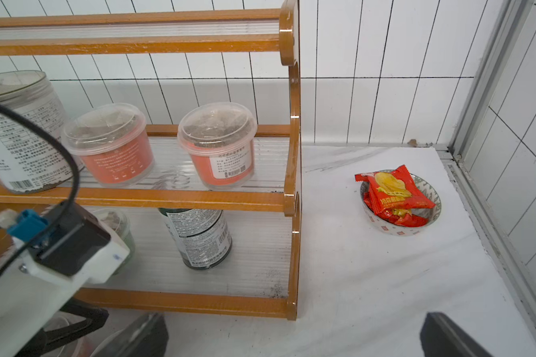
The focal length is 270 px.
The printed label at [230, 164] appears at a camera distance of 27 cm.
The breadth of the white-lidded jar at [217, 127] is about 7 cm.
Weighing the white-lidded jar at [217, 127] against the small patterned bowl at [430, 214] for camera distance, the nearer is the white-lidded jar.
